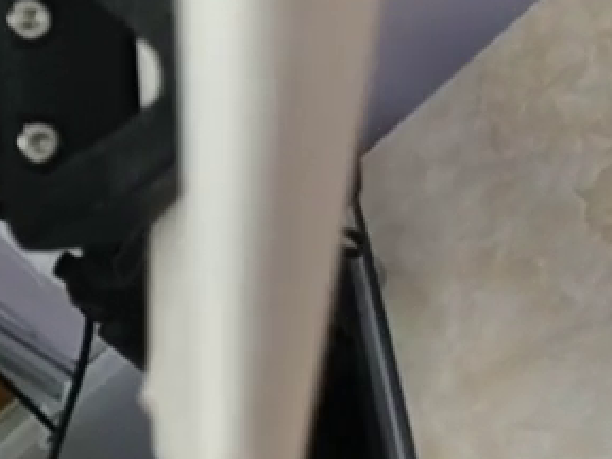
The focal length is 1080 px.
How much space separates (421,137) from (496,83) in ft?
0.185

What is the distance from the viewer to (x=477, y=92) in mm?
631

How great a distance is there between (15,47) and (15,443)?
2.343 feet

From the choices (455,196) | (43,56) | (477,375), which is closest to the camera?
(43,56)

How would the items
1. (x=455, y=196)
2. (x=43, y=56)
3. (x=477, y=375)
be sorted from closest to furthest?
1. (x=43, y=56)
2. (x=477, y=375)
3. (x=455, y=196)

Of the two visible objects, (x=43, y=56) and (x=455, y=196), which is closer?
(x=43, y=56)

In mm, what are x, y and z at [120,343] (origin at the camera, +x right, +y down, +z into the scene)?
(-86, 53, 494)

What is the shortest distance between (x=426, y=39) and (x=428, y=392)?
28.3cm

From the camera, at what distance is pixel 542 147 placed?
1.812ft

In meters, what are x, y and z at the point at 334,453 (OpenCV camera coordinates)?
(0.014, 0.104, 0.500)

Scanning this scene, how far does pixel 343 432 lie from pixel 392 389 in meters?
0.035

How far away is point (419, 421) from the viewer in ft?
1.640

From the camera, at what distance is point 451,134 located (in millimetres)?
625

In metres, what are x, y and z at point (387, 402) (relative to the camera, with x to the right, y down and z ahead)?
(0.040, 0.083, 0.522)

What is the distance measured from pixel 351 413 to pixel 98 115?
1.179 ft

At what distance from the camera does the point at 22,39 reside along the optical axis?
6.94 inches

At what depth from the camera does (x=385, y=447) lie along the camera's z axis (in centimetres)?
50.3

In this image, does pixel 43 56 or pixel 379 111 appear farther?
pixel 379 111

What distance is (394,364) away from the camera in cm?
54.1

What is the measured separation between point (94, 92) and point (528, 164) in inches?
15.80

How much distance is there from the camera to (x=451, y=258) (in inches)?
21.89

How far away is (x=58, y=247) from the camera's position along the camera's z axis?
0.180 m
